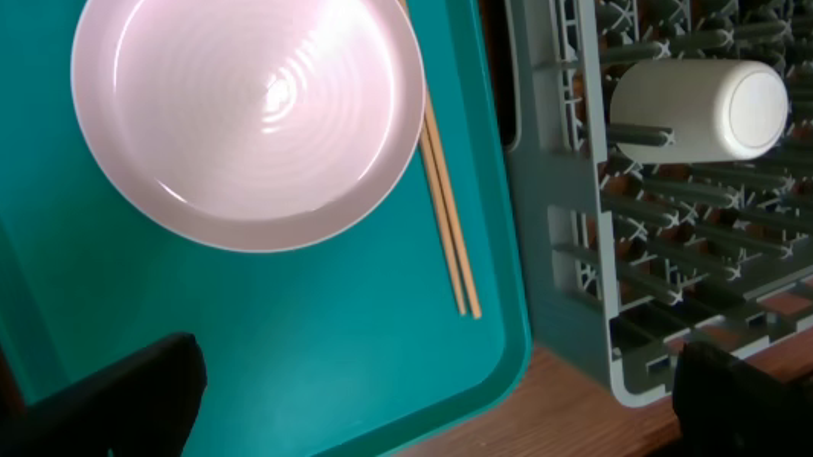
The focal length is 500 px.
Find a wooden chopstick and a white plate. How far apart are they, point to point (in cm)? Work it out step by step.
Wooden chopstick: pixel (437, 172), depth ~ 33.9 cm
White plate: pixel (247, 69), depth ~ 28.7 cm
Gap in the image plane ~ 12.4 cm
Depth gap = 33.9 - 28.7 = 5.2 cm
Distance = sqrt(gap in the image plane**2 + depth gap**2) = sqrt(12.4**2 + 5.2**2) = 13.4 cm
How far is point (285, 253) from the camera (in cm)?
31.4
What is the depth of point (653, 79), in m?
0.323
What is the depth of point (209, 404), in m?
0.310
